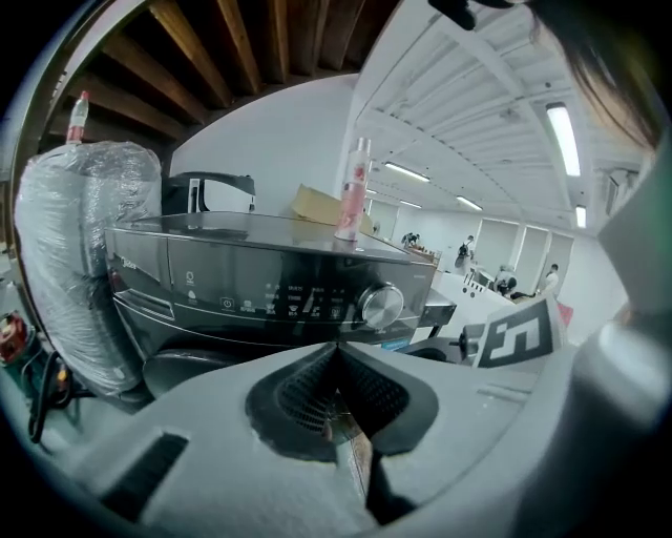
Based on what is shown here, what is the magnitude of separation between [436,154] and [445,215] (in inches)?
136.83

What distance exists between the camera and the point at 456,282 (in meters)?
2.807

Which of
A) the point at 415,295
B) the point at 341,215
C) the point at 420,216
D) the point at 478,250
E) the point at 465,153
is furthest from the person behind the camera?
the point at 420,216

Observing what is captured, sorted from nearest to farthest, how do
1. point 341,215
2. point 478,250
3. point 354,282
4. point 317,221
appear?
point 354,282 → point 341,215 → point 317,221 → point 478,250

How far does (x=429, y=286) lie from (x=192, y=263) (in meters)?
0.343

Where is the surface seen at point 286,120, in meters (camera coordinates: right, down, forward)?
(-0.470, -1.357, 1.146)

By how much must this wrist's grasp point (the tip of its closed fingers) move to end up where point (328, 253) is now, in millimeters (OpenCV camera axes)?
(-17, -66, 72)

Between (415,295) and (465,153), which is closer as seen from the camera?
(415,295)

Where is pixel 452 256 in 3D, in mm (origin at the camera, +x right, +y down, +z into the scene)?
(4122, -278, 4928)

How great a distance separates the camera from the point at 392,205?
525.4cm

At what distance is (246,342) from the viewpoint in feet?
0.617

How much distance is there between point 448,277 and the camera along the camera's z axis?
3001 mm

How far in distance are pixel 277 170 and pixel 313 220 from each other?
0.874 metres

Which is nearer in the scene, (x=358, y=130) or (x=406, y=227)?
(x=358, y=130)

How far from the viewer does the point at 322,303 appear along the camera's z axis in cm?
19.5

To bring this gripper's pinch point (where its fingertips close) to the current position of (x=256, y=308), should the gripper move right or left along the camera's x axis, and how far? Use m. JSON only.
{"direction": "left", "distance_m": 0.105}

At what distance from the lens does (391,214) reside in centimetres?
536.5

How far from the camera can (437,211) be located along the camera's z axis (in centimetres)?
539.1

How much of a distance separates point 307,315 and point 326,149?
65.65 inches

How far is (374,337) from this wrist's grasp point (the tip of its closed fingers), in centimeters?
14.9

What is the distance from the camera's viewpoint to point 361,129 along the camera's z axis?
2338mm

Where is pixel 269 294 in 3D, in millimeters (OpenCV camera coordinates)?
(-79, 35, 178)

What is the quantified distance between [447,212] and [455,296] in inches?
153.72

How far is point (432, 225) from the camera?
5548 millimetres

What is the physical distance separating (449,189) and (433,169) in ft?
4.278

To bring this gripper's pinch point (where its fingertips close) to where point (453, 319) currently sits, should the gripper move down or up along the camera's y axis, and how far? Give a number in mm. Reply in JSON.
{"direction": "down", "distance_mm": 937}
